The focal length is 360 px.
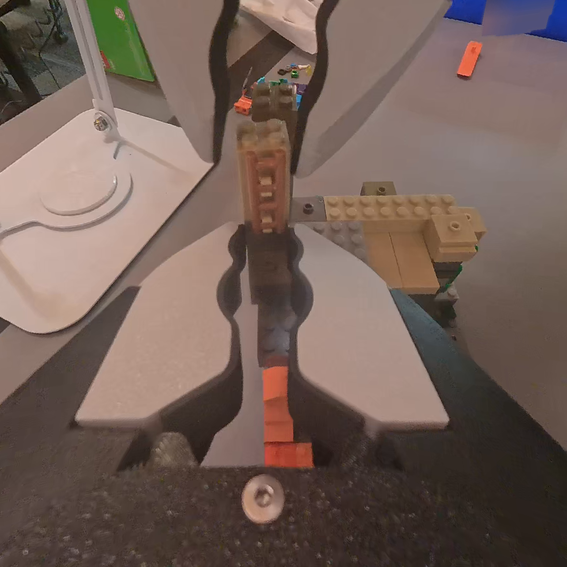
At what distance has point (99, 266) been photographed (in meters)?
0.259

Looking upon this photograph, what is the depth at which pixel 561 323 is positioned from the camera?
0.826 ft

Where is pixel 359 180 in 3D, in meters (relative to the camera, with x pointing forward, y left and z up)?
(0.316, -0.067, 0.095)

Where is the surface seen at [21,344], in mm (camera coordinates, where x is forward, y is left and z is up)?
(232, 173, -38)

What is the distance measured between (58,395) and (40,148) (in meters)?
0.354

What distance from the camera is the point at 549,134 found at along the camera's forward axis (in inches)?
14.01

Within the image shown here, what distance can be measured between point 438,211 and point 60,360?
16.2 centimetres

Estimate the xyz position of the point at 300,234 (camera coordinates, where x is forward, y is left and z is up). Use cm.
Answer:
(11.7, -0.5, 1.7)

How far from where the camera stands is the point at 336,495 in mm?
53

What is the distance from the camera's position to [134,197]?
29.4 cm

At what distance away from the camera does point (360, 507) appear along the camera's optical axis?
0.052 metres

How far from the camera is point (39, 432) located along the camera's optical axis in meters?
0.061

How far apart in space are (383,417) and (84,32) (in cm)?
32.7

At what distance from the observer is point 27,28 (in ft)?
5.882

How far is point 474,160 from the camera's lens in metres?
0.334
